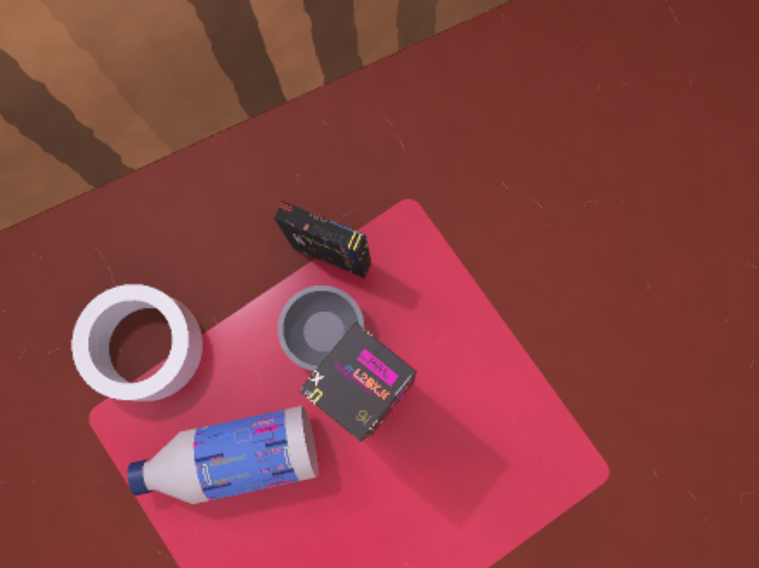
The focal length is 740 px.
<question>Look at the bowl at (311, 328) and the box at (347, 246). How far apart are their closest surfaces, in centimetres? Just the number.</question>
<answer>2.4</answer>
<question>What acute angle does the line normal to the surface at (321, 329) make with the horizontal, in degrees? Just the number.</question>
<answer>90</answer>
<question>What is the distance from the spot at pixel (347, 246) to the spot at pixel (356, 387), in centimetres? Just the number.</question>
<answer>13.6</answer>
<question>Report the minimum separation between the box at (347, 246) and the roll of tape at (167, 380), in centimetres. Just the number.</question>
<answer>11.6</answer>
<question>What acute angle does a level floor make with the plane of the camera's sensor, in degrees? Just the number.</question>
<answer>11</answer>
